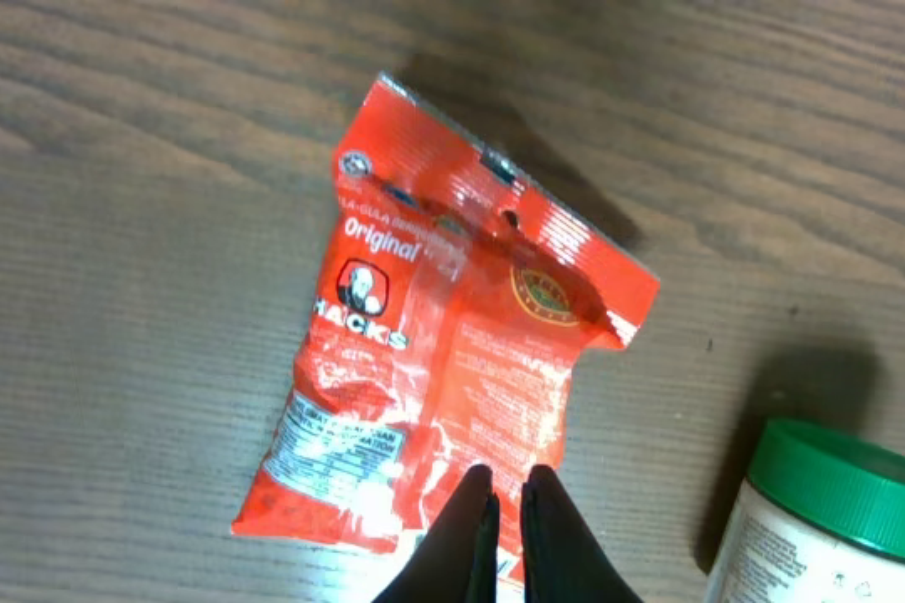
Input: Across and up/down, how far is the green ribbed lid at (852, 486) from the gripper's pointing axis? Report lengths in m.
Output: You'd move 0.114 metres to the right and 0.059 metres down.
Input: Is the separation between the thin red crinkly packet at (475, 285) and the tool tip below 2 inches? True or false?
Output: False.
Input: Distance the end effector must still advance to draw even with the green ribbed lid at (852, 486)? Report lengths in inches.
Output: Approx. 2.4 inches.
